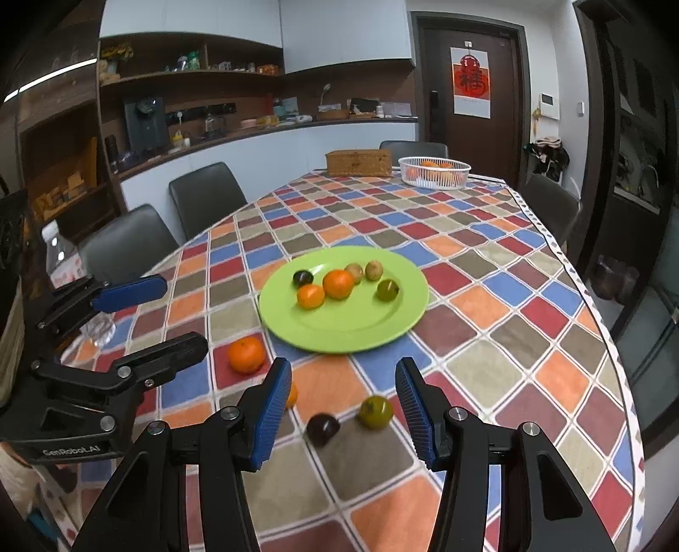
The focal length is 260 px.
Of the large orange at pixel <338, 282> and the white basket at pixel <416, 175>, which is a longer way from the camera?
That's the white basket.

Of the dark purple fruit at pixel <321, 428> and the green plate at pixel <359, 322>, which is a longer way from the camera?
That's the green plate.

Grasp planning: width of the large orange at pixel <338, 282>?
It measures about 1.5 inches.

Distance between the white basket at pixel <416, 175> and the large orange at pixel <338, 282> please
The distance is about 23.9 inches.

